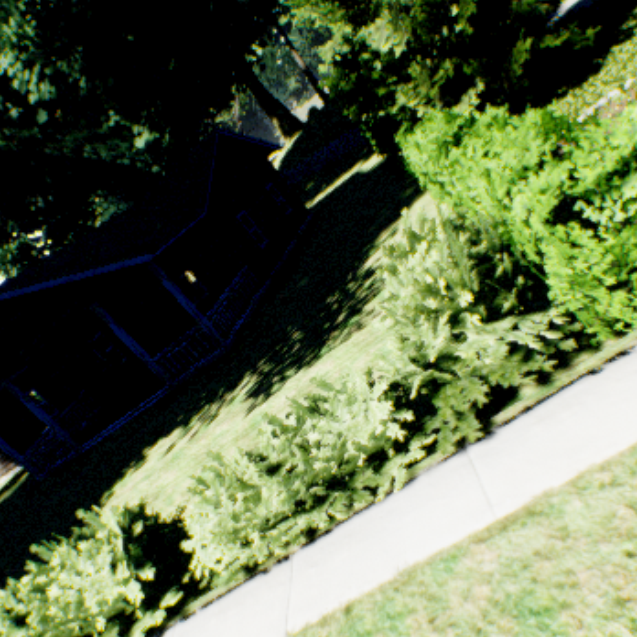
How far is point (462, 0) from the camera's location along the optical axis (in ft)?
46.1

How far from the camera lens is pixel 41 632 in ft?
22.2

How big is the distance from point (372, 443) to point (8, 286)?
53.1 feet

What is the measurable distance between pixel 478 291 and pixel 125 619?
5.73 m

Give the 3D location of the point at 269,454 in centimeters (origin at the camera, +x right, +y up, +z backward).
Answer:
(-55, -156, -645)

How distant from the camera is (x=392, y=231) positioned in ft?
53.1

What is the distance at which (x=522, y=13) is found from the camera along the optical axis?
47.4 ft

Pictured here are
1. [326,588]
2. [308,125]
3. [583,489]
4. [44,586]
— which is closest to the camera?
[583,489]

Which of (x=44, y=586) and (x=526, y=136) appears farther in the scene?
(x=44, y=586)

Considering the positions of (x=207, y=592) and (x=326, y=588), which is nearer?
(x=326, y=588)

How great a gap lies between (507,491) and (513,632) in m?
1.34

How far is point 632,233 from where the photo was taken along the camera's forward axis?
5.08 m

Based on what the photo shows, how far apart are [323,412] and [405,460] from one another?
1113 mm

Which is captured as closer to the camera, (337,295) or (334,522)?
(334,522)

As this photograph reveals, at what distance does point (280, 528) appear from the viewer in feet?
20.7

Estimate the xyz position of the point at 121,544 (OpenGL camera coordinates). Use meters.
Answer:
(-2.34, -2.71, -6.69)

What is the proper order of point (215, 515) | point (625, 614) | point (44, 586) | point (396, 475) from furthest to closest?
point (44, 586), point (215, 515), point (396, 475), point (625, 614)

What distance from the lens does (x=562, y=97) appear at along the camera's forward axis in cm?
1530

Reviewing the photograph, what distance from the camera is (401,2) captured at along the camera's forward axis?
1400 cm

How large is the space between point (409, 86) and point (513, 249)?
9.88 metres

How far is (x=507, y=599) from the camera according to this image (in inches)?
155

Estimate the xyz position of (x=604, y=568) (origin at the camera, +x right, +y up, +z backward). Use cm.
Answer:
(187, -165, -368)

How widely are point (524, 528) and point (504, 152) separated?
4986mm
